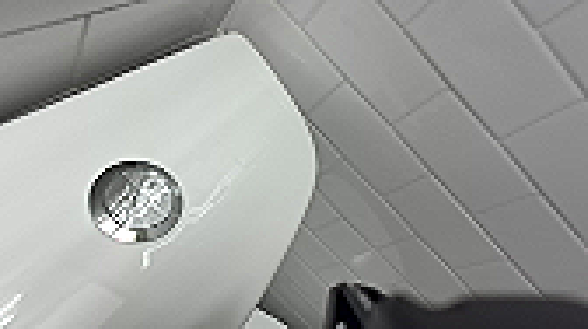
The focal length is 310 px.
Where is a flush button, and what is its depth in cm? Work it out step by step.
Location: (134, 201)
Opposite edges: (134, 162), (134, 243)
Size in pixels = 243 - 162 = 81 px
True size ≈ 5.6 cm
Distance from the camera = focal length × true size / size in pixels = 310 × 5.6 / 81 = 21.4 cm
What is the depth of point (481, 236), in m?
0.39
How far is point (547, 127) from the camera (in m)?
0.30
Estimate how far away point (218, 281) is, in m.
0.22
